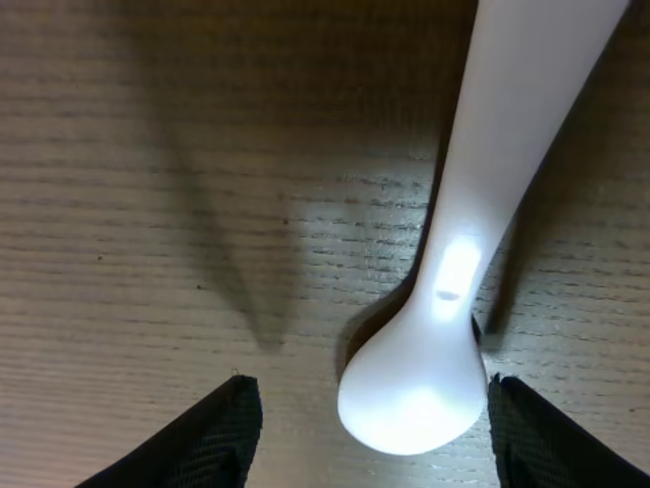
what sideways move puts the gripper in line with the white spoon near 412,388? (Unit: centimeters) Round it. Right: 1cm.
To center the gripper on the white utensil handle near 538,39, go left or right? Right.
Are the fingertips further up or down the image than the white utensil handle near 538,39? Down.
